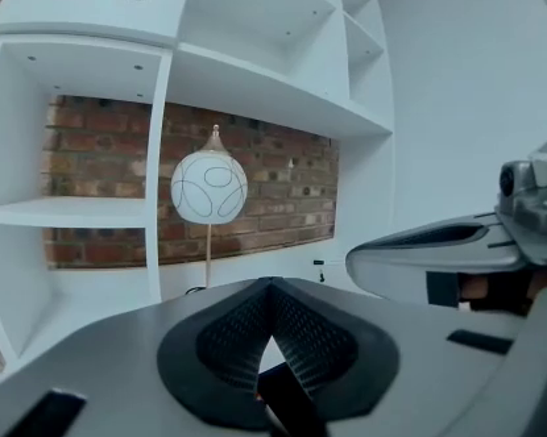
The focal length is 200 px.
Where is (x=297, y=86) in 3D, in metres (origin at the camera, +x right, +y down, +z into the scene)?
(0.049, -0.255, 0.331)

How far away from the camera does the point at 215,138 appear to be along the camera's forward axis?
0.314 metres

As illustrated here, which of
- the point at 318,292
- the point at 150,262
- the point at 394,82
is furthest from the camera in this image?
the point at 394,82

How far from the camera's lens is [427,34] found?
15.58 inches

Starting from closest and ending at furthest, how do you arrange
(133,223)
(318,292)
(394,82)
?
1. (318,292)
2. (133,223)
3. (394,82)

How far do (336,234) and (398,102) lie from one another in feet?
1.885

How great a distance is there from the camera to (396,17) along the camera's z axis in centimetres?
45.0

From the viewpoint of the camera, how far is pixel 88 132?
1.183ft

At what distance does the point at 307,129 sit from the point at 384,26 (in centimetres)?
54.9

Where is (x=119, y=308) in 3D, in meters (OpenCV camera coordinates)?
(-0.351, 0.226, 0.389)

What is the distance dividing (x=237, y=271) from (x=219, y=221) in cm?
32.7

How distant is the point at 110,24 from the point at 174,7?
0.315ft

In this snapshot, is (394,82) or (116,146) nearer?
(116,146)

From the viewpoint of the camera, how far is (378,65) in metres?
0.548

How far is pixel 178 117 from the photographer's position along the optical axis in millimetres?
481

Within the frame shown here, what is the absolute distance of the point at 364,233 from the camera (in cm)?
73.7

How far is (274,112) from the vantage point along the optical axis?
19.16 inches

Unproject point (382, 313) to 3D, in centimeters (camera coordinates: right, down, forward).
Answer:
(4.0, 3.7, 6.9)

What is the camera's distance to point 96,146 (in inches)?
15.03

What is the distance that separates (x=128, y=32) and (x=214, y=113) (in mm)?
392

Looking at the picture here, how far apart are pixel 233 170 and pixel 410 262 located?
10.51 inches

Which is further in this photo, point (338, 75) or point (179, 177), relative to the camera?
point (338, 75)
